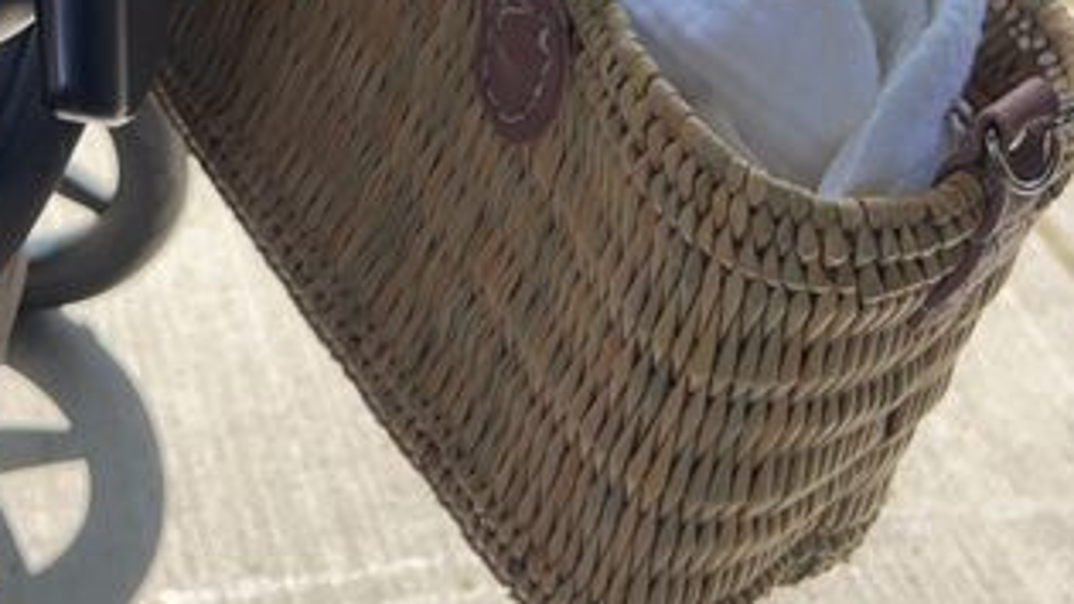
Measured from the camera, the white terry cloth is 95.1 cm away.
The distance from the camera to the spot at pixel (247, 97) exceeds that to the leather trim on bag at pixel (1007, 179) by 21.2 cm.
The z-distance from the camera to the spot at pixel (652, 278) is 92.5 cm.
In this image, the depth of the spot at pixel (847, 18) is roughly 95.3 cm.
